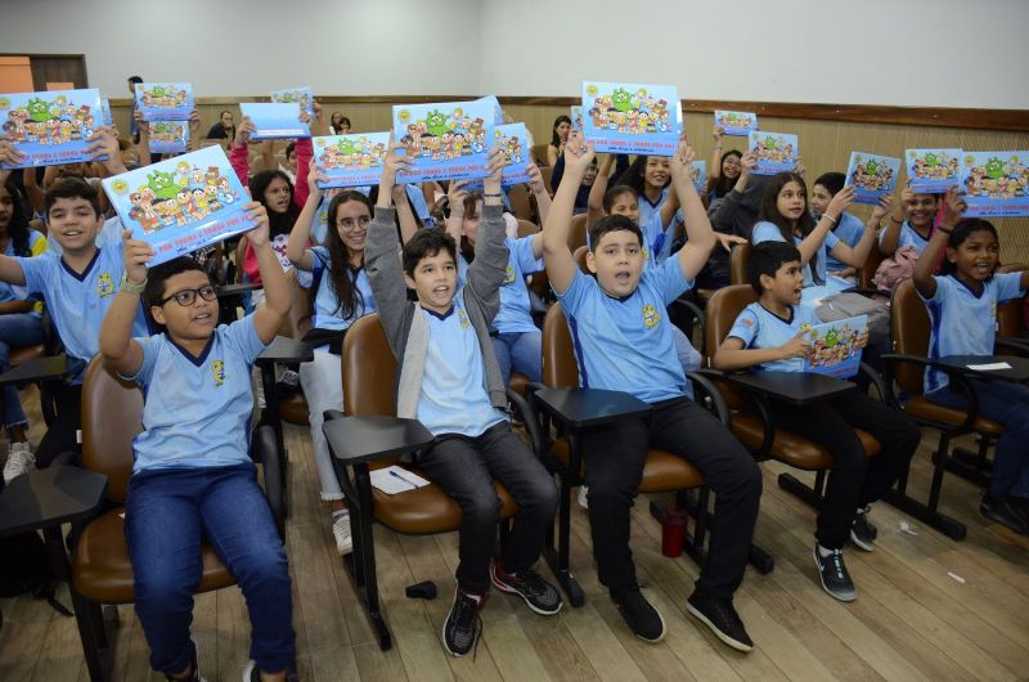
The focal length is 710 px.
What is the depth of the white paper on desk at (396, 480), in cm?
223.4
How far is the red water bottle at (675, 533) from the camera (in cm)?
278.1
